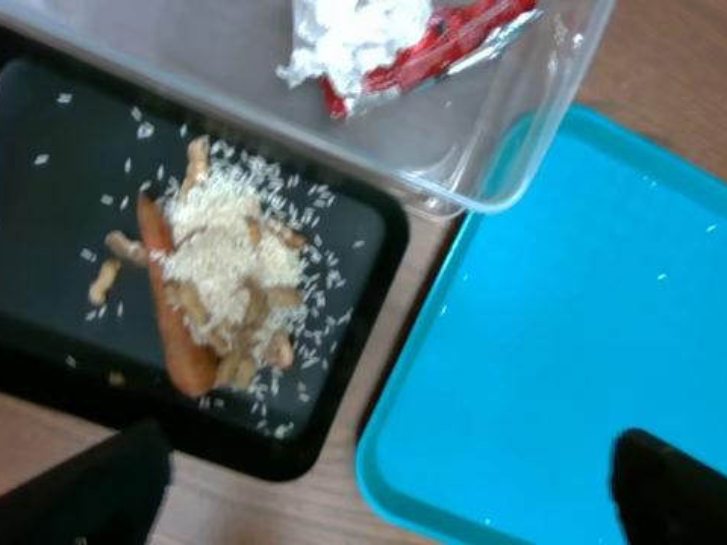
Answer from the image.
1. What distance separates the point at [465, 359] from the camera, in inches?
13.2 inches
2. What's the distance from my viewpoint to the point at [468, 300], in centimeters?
33.0 centimeters
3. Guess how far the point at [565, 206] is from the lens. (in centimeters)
32.8 centimeters
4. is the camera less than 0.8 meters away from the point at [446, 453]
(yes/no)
Yes
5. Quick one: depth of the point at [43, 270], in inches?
12.3 inches
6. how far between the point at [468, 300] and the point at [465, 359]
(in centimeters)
4.1 centimeters
